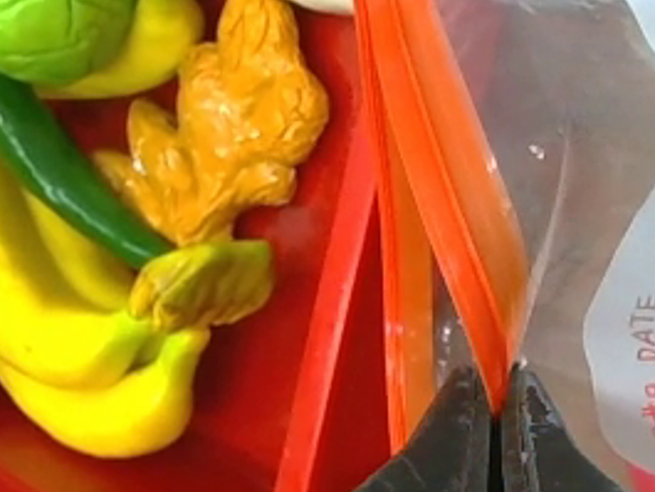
Q: Tell me how far into the scene the spot at pixel column 137, row 424 sits, measured from the camera. (Unit: millimeters)
A: 395
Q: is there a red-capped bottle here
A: no
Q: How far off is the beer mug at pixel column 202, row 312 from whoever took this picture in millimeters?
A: not in frame
